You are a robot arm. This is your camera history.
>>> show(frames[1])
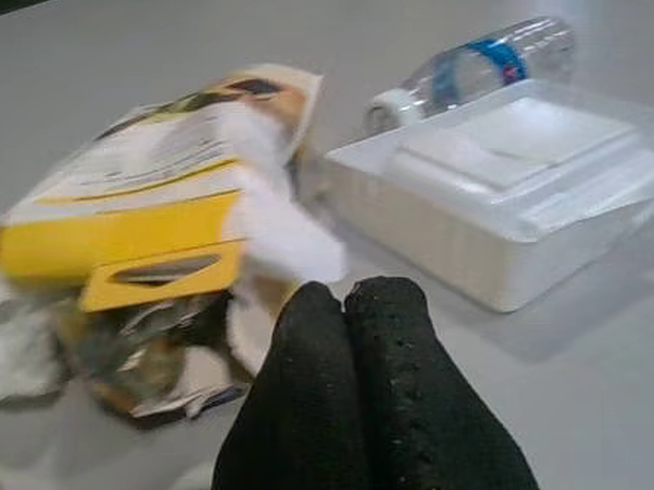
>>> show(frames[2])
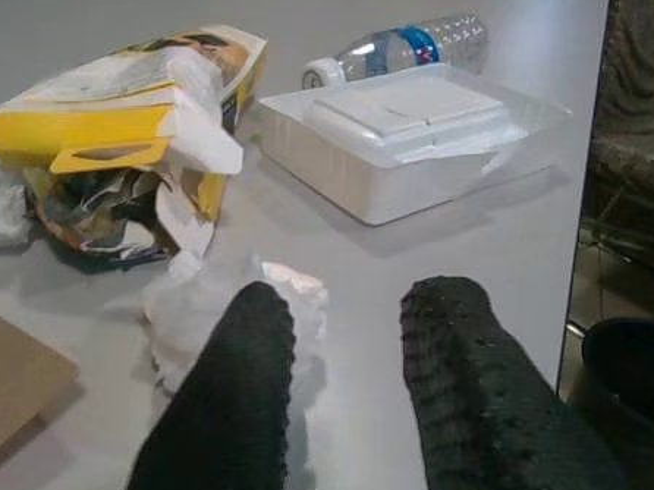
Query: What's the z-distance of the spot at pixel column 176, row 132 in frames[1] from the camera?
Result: around 21.6 centimeters
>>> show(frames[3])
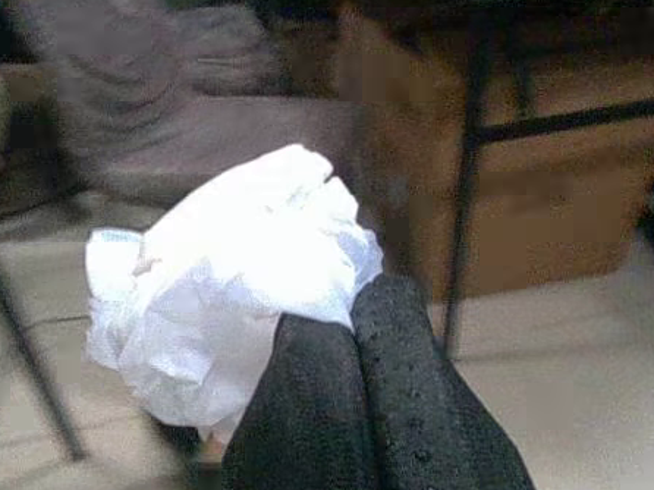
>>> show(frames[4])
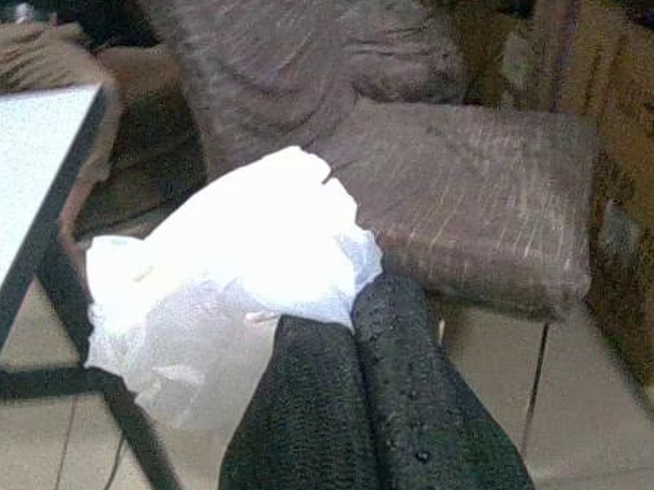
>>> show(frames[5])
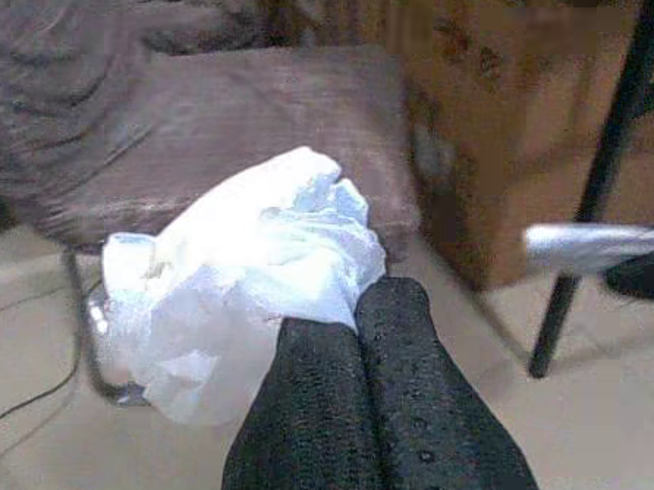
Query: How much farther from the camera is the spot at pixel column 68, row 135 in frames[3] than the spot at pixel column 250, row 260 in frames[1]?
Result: 81.8 centimeters
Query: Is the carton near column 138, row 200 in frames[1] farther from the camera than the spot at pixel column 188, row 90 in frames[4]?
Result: no
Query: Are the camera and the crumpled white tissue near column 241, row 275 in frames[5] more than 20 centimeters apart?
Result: no
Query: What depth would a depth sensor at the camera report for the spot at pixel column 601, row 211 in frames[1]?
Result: around 21.6 centimeters
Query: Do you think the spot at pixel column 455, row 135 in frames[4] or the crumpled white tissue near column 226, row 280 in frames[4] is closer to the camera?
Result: the crumpled white tissue near column 226, row 280 in frames[4]
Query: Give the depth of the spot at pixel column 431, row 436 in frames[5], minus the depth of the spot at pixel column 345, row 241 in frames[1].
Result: -19.2 centimeters
